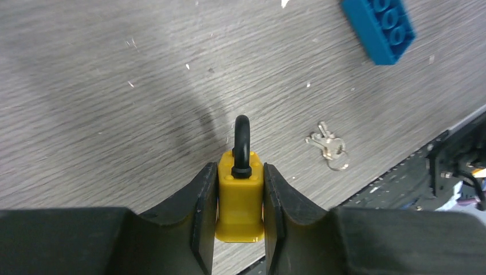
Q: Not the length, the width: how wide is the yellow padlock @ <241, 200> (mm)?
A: Maybe 22 mm.
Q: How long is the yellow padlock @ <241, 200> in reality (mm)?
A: 64 mm, roughly.
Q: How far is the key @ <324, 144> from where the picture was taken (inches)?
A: Roughly 8.5 in from the viewpoint.
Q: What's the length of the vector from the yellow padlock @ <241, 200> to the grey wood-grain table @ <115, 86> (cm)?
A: It comes to 9.4 cm.
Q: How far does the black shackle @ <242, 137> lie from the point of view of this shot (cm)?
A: Around 12.1 cm.
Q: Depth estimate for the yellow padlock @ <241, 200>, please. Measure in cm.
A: Its depth is about 11.9 cm.
